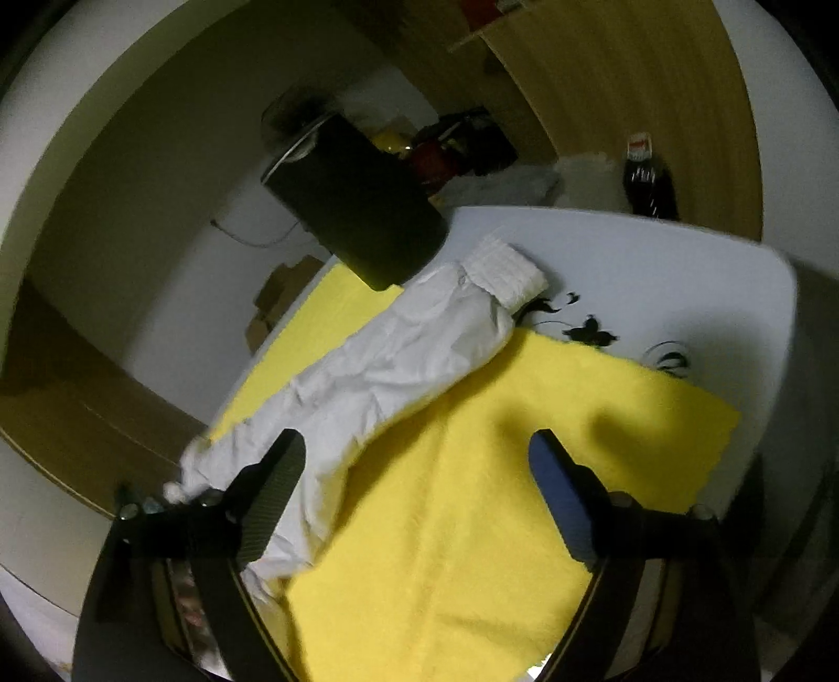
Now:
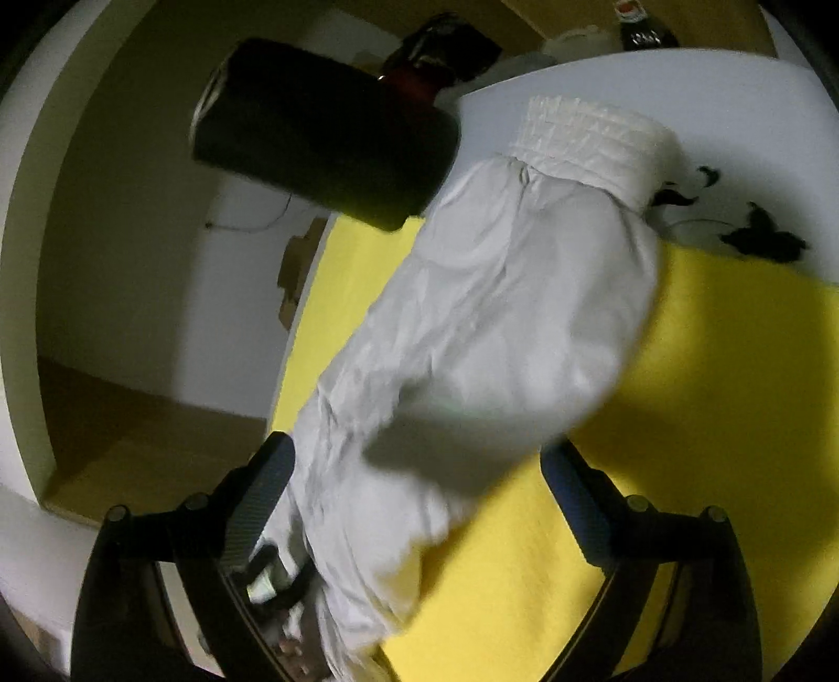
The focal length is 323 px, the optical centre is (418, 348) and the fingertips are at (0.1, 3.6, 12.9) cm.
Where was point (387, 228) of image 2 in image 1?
[375, 287]
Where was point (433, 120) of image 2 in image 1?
[435, 220]
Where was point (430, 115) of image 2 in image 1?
[434, 215]
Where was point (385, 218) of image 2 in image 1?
[376, 279]
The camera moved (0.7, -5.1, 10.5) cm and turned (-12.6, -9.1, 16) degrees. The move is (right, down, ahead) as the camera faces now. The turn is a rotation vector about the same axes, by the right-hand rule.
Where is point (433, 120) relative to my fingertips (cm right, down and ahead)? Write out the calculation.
In image 1: (435, 220)
Lens distortion: too large to triangulate
Depth ≈ 22.9 cm
Right of the camera ≈ 1.4 cm
Down from the camera ≈ -19.7 cm
Offset = (right, down, depth) - fingertips = (1.4, -19.7, 22.9) - (0.1, 3.6, 12.9) = (1.3, -23.3, 10.0) cm
Between the fingers? no
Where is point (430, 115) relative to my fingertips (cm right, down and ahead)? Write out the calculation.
In image 1: (434, 215)
Lens distortion: too large to triangulate
Depth ≈ 22.6 cm
Right of the camera ≈ 1.1 cm
Down from the camera ≈ -20.2 cm
Offset = (right, down, depth) - fingertips = (1.1, -20.2, 22.6) - (0.1, 3.6, 12.9) = (1.0, -23.8, 9.7) cm
Between the fingers? no
